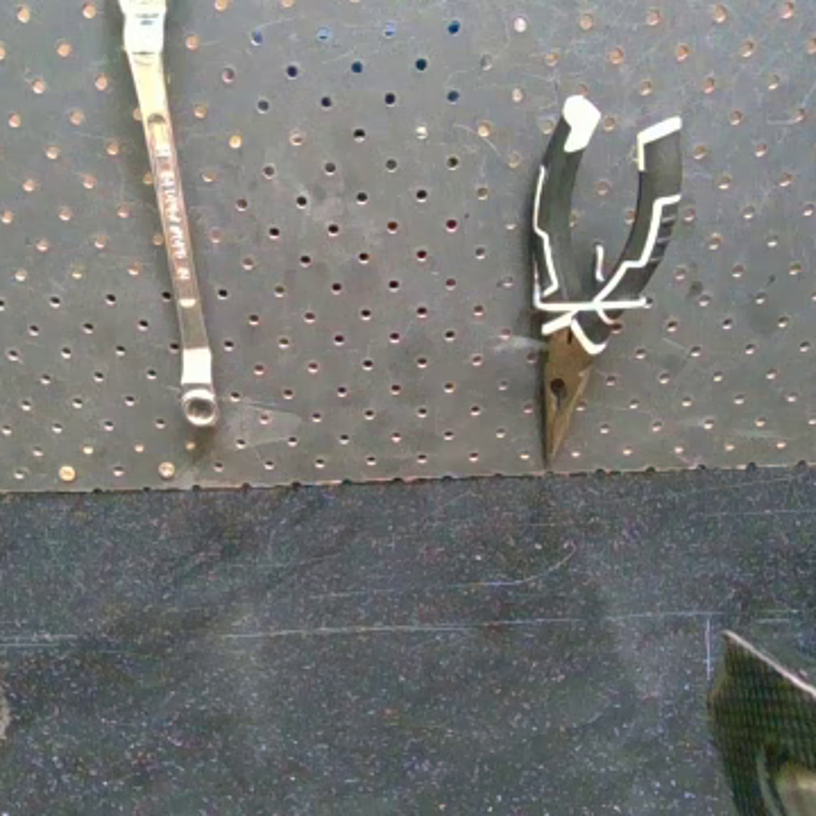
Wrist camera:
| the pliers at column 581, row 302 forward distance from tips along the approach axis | 23.4cm |
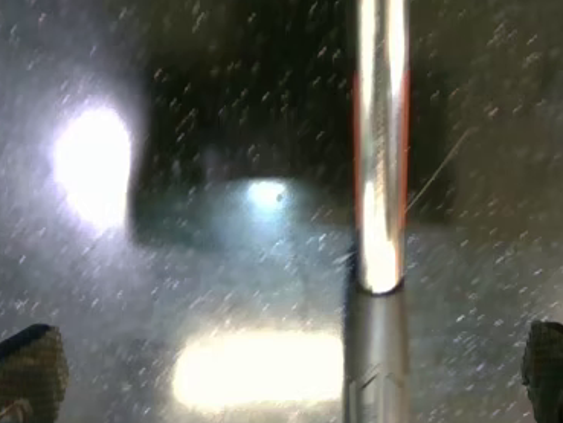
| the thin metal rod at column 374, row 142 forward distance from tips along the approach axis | 2.8cm |
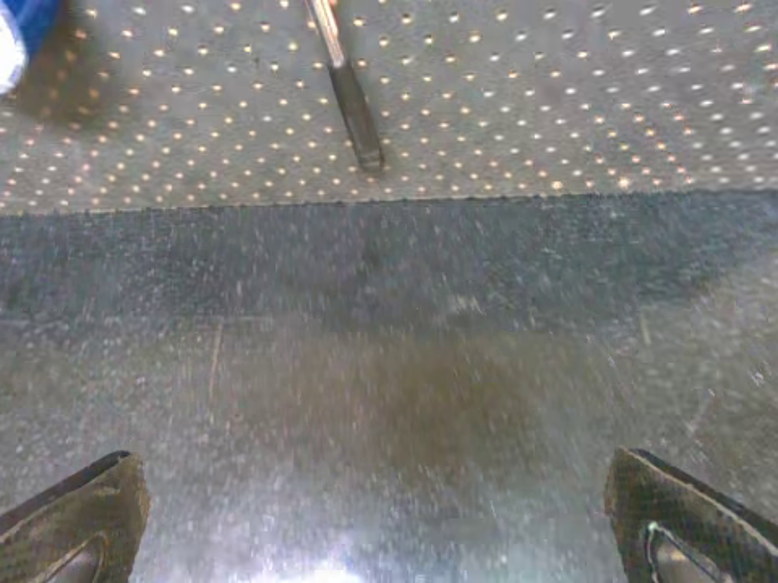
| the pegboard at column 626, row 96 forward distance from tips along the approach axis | 27.9cm |
